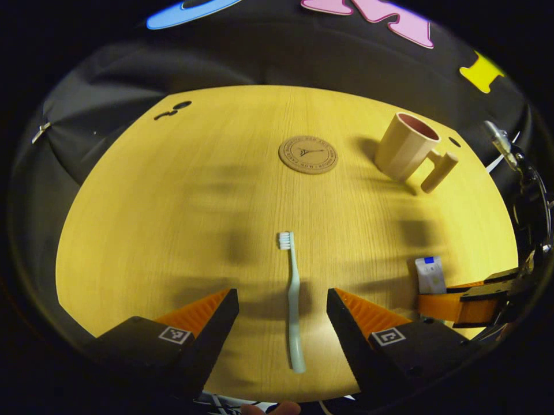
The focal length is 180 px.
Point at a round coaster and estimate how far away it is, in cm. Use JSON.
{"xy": [306, 153], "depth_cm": 26.8}
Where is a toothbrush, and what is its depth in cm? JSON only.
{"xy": [286, 240], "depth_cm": 20.0}
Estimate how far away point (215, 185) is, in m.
0.24
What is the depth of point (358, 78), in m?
0.34
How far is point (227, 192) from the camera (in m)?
0.23
